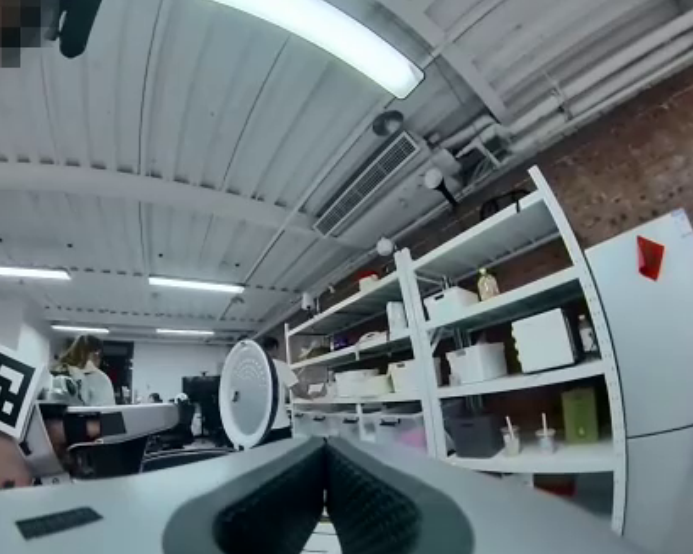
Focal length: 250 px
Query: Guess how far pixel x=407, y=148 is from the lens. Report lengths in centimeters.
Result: Close to 173.9 cm.
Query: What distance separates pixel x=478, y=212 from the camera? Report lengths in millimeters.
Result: 2000 mm.
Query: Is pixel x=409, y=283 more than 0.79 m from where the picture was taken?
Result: yep
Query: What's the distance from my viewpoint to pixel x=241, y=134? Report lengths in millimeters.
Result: Estimated at 1675 mm.
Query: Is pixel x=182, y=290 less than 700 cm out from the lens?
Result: yep
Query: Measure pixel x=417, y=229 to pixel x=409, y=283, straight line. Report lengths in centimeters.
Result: About 93.1 cm.
